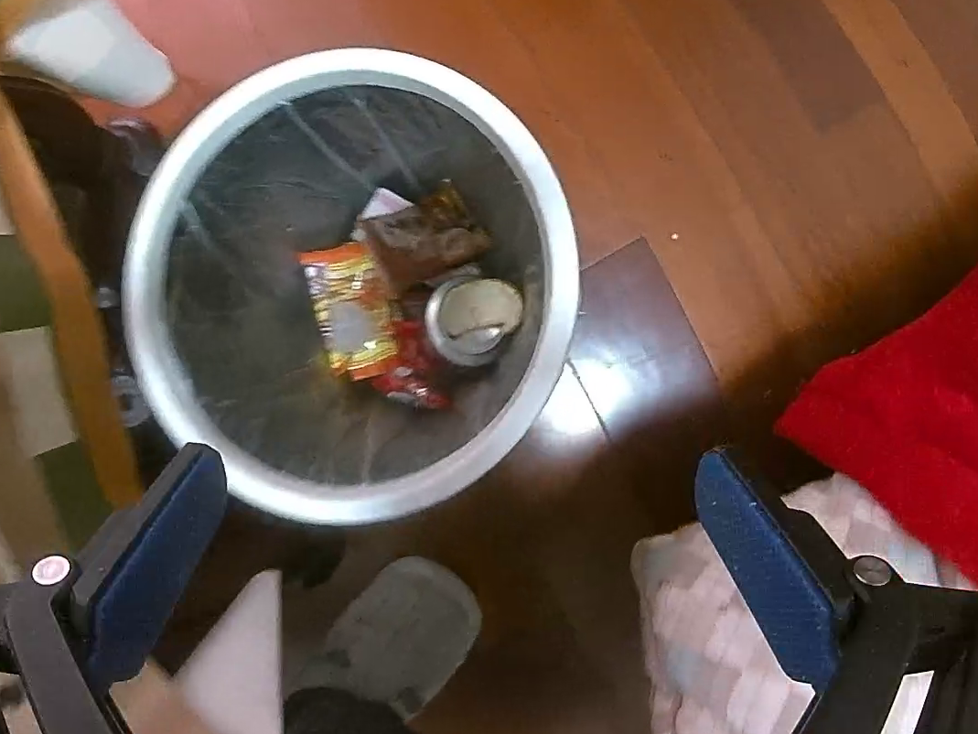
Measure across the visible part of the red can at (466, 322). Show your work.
Actual span ~ 6.8 cm
Edges: (440, 356), (500, 279)
Span in pixels = sqrt((500 - 440)**2 + (356 - 279)**2) = 98 px
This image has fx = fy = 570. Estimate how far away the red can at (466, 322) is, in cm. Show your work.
Distance from the camera = focal length * actual span / span in pixels = 570 * 6.8 / 98 = 39.6 cm
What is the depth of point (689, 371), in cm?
51.0
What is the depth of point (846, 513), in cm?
25.1
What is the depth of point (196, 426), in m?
0.286
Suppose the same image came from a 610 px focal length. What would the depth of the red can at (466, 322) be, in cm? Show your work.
Distance from the camera = focal length * actual span / span in pixels = 610 * 6.8 / 98 = 42.3 cm
